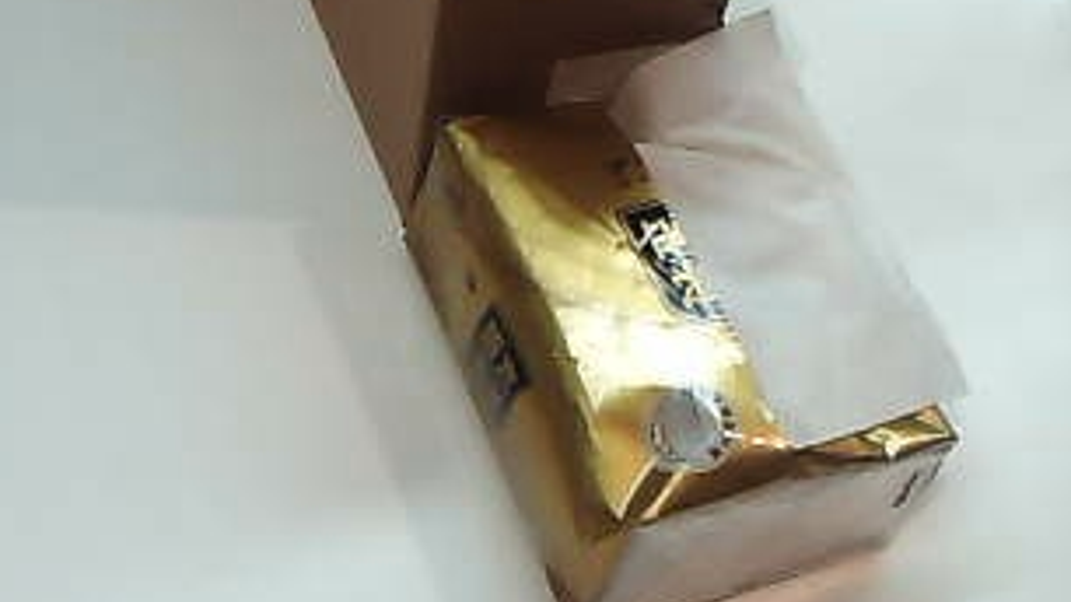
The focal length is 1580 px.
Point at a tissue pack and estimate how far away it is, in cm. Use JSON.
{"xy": [659, 484], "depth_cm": 37.9}
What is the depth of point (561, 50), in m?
0.44
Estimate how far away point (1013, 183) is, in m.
0.57
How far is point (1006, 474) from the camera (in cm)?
48.3
